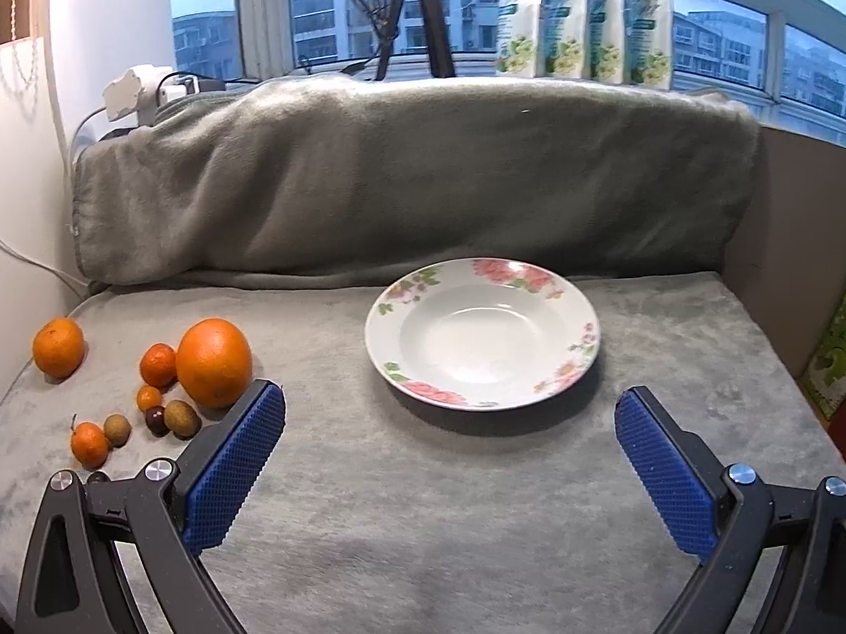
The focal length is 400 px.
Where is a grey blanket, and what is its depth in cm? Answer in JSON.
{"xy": [326, 181], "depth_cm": 34.9}
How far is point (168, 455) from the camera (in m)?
0.222
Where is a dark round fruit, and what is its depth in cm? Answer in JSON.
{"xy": [153, 418], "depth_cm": 23.4}
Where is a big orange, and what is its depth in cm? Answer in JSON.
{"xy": [215, 360], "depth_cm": 25.0}
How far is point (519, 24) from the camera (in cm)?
42.8
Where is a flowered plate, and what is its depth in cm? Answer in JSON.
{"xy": [463, 333], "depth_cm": 33.2}
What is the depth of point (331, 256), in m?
0.400
